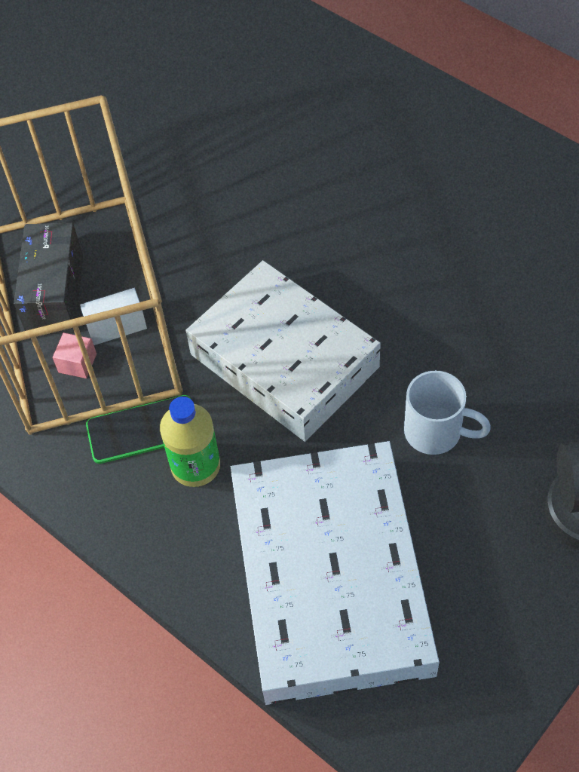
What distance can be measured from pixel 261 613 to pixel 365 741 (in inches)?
7.28

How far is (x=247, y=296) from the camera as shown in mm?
1623

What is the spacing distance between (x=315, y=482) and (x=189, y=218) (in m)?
0.501

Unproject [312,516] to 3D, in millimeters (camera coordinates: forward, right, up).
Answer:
(1459, 28, -158)

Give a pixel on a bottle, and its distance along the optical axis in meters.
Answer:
(190,442), 1.457 meters

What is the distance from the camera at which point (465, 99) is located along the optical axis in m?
1.875

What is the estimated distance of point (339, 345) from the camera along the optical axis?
5.168 ft

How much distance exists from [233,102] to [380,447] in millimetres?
682

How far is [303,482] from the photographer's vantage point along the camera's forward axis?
1.483 metres

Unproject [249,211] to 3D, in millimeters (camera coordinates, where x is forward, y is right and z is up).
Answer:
(1778, -58, 257)

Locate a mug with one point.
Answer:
[438,404]

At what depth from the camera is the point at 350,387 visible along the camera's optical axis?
62.37 inches

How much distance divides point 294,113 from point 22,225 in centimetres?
45.3

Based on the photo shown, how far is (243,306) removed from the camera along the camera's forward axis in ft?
5.297

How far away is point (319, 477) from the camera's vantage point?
148.6cm

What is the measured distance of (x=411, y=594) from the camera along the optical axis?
4.598ft

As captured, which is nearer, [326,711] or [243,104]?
[326,711]

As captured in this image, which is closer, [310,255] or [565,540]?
[565,540]
